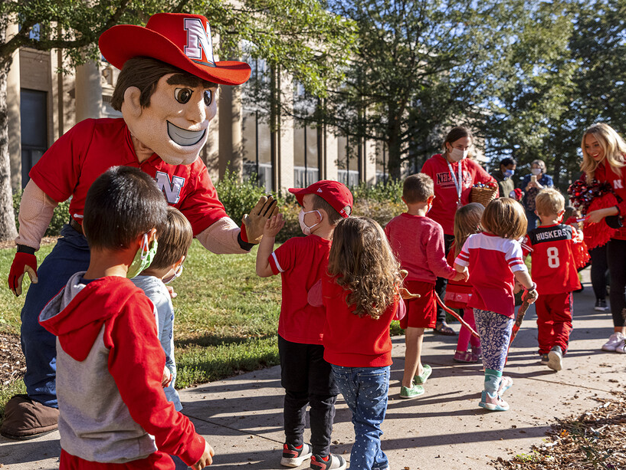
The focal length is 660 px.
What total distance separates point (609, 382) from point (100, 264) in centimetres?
432

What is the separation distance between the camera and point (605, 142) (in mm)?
5729

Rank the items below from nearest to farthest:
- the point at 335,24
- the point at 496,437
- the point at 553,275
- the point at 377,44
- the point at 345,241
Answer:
1. the point at 345,241
2. the point at 496,437
3. the point at 553,275
4. the point at 335,24
5. the point at 377,44

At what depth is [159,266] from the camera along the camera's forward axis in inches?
102

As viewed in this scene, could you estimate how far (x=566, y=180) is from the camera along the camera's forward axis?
3652cm

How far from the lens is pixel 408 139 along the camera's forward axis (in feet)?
81.1

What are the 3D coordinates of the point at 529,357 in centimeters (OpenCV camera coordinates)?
(191, 109, 594)

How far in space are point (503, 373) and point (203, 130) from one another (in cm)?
328

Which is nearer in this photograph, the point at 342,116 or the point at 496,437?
the point at 496,437

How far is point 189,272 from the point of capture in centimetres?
999

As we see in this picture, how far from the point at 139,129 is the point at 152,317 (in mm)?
1669

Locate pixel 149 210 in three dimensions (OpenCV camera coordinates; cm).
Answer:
(-54, -8, 216)

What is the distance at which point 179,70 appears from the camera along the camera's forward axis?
3.39m

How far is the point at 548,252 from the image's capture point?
560 centimetres

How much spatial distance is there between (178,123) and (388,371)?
1649 mm

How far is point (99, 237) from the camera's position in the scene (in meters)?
2.11

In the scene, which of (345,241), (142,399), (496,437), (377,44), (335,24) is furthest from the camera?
(377,44)

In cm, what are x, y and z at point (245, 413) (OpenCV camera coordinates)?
(-44, 116, 425)

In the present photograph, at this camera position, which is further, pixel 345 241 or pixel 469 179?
pixel 469 179

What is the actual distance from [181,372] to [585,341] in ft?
13.1

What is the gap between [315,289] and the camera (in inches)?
133

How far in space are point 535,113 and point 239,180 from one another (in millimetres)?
12441

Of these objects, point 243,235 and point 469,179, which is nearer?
point 243,235
